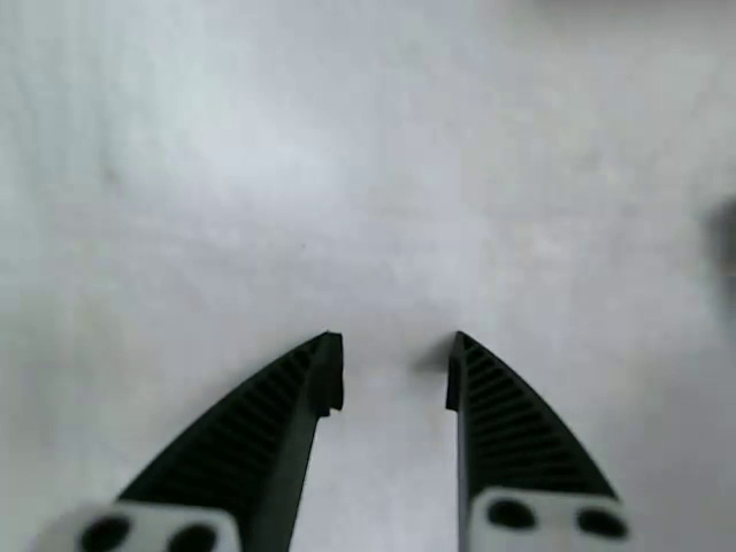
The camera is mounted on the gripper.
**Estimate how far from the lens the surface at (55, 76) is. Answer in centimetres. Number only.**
11.7

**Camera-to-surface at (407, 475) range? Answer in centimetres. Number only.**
12.9

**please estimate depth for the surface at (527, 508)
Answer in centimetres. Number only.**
7.3

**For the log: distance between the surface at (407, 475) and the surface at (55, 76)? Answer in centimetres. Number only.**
12.5

